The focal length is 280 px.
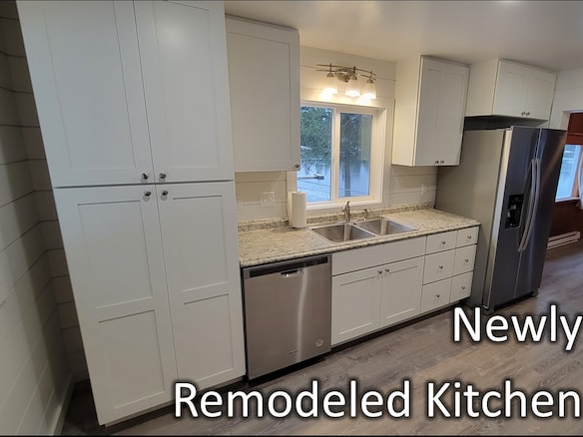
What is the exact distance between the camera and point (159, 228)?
1.29 meters

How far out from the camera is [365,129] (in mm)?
2575

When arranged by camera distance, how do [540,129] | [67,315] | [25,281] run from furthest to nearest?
[540,129] > [67,315] > [25,281]

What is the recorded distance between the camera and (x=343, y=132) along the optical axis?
2.44 metres

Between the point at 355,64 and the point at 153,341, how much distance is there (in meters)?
2.40

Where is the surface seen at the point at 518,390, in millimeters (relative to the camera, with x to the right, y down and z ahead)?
(1348, 1023, 1701)

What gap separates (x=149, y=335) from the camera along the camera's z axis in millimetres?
1370

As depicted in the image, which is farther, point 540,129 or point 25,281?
point 540,129

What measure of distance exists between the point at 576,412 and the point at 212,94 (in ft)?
8.28

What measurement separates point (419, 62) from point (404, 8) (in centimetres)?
88

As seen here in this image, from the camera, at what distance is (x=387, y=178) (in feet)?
8.65

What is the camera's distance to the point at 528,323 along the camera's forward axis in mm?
2357

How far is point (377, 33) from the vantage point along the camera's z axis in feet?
5.91

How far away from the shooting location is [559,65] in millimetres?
2479

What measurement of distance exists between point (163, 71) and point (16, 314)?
1.19 metres

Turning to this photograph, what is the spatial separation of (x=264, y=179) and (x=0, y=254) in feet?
4.75

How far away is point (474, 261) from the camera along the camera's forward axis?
99.8 inches

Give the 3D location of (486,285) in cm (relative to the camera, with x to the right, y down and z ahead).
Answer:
(169, 58, 247)

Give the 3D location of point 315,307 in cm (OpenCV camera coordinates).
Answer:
(15, 57, 179)

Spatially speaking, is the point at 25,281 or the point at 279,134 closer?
the point at 25,281

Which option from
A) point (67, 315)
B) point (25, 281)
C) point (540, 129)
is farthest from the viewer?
point (540, 129)

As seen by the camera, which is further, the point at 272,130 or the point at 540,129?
the point at 540,129

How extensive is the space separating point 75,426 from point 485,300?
304cm
